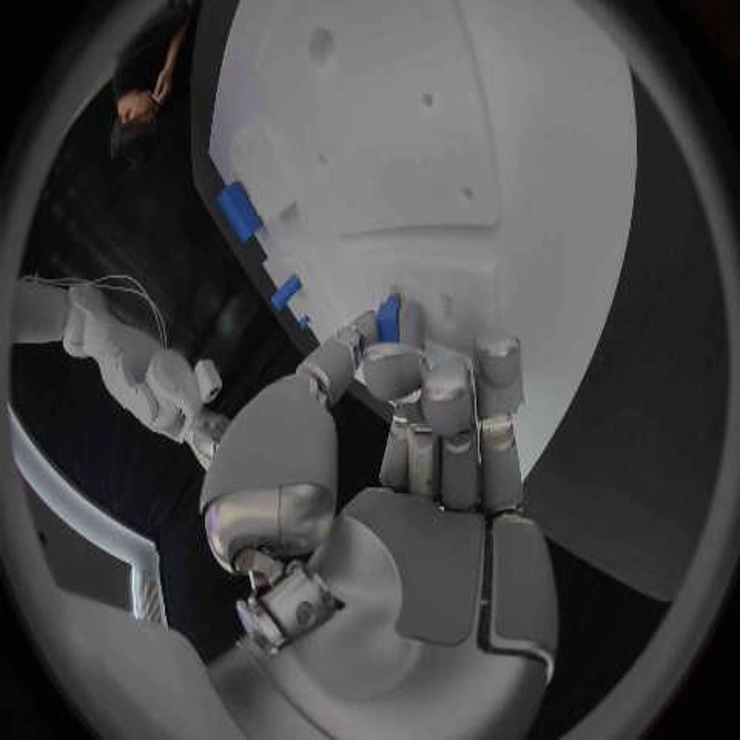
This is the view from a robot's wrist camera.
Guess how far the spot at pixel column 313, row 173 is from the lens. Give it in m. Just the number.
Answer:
0.114
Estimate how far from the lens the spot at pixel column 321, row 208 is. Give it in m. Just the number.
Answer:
0.137
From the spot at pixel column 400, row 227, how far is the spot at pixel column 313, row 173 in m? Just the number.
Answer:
0.070
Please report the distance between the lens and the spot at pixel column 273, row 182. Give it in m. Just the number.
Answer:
0.147
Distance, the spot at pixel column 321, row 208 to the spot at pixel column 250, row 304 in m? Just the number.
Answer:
1.109
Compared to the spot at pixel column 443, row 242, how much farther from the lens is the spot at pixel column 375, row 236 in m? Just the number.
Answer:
0.027
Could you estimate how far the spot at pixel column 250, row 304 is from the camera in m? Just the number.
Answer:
1.019
